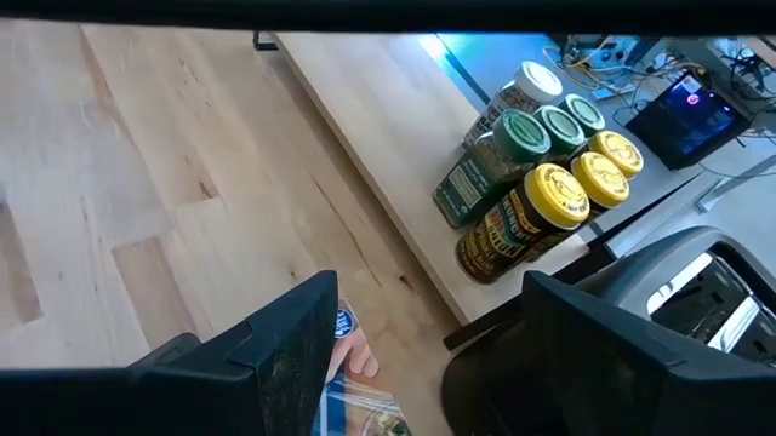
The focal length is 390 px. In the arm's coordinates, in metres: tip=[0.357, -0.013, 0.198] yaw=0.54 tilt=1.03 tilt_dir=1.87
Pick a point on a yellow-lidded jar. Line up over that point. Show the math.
Yellow-lidded jar: at (610, 144)
Going straight down, the gripper lands at: (296, 413)
Gap right in the image ≈ 0.215 m
Gap up in the image ≈ 0.205 m
Image right, in the arm's axes = (cos(yaw), sin(yaw)) = (cos(0.54), sin(0.54)) = (0.858, 0.514)
Image up, in the arm's axes = (-sin(yaw), cos(yaw)) = (-0.514, 0.858)
Move = gap right × image right + gap up × image up = 0.215 × (0.858, 0.514) + 0.205 × (-0.514, 0.858) = (0.079, 0.286) m
Target = tip + move = (0.357, -0.013) + (0.079, 0.286) = (0.436, 0.273) m
Length of the move = √(0.079² + 0.286²) = 0.297 m
Lined up before moving (within 0.02 m)? 0.297 ≥ 0.02, so no
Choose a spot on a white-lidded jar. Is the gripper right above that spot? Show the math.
White-lidded jar: at (535, 90)
Going straight down, the gripper lands at: (296, 413)
Gap right in the image ≈ 0.148 m
Gap up in the image ≈ 0.251 m
Image right, in the arm's axes = (cos(yaw), sin(yaw)) = (cos(0.54), sin(0.54)) = (0.858, 0.514)
Image up, in the arm's axes = (-sin(yaw), cos(yaw)) = (-0.514, 0.858)
Move = gap right × image right + gap up × image up = 0.148 × (0.858, 0.514) + 0.251 × (-0.514, 0.858) = (-0.002, 0.291) m
Target = tip + move = (0.357, -0.013) + (-0.002, 0.291) = (0.355, 0.278) m
Length of the move = √((-0.002)² + 0.291²) = 0.291 m
Lined up (within 0.02 m)? 0.291 ≥ 0.02, so no
